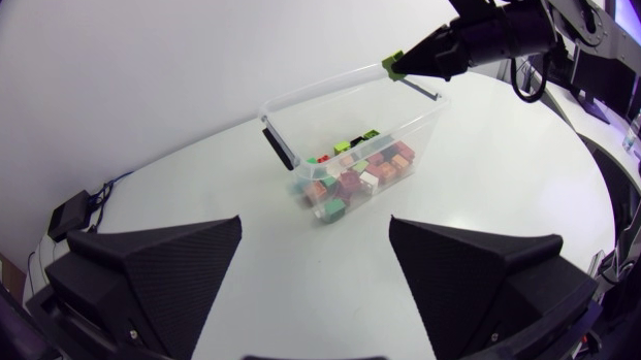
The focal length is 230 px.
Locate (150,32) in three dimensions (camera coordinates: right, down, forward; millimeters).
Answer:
(-391, -330, 347)

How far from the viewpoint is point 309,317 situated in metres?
0.311

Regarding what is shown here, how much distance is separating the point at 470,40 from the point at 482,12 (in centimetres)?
3.5

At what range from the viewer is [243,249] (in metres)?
0.393

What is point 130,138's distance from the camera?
497 mm

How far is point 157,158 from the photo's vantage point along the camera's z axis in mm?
586

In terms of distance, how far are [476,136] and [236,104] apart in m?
0.666

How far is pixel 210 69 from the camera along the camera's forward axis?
49.5cm

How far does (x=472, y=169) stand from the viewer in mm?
453

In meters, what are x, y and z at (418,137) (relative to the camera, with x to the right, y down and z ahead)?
(0.165, -0.069, 0.364)

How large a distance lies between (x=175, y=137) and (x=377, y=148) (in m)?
0.572

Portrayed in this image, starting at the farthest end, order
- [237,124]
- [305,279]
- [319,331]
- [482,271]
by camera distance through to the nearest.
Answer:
[237,124] > [305,279] > [319,331] > [482,271]

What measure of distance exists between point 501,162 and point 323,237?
46.5 centimetres

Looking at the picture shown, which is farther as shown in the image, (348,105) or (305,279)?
(348,105)

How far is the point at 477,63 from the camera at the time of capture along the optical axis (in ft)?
0.588

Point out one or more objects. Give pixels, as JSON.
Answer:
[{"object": "small black box", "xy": [70, 214]}]

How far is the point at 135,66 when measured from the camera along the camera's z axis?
0.382m

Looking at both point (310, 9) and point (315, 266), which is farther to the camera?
point (310, 9)
